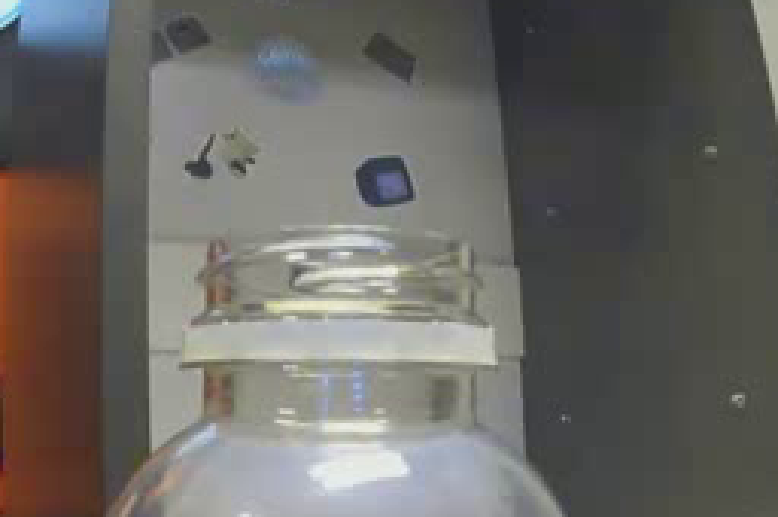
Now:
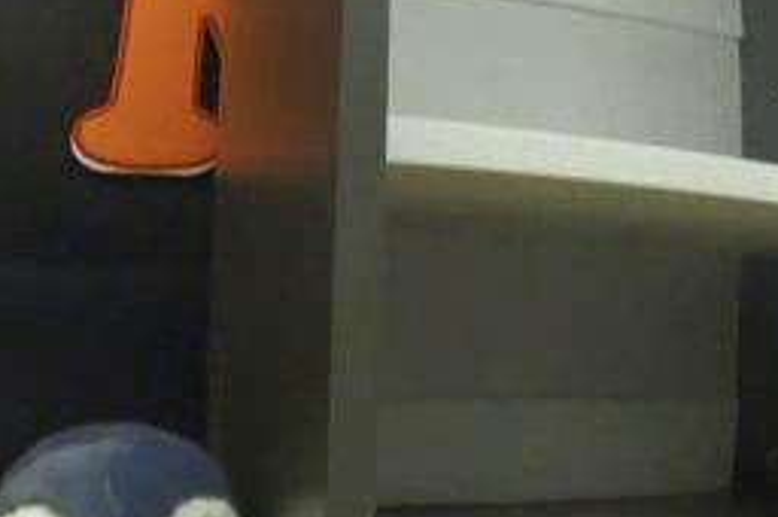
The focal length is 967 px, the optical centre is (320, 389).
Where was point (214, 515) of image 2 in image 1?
out of view
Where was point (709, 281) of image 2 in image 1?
out of view
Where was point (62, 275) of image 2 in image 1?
out of view
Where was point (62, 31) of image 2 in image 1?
out of view
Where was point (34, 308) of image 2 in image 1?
out of view
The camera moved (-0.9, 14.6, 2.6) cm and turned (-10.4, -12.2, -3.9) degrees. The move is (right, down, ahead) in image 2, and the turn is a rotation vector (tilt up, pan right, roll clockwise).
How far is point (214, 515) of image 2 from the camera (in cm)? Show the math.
Match in image 1: out of view, so can't triangulate
Estimated depth: about 35.6 cm
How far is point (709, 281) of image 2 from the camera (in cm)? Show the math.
Match in image 1: out of view, so can't triangulate
Estimated depth: about 59.3 cm
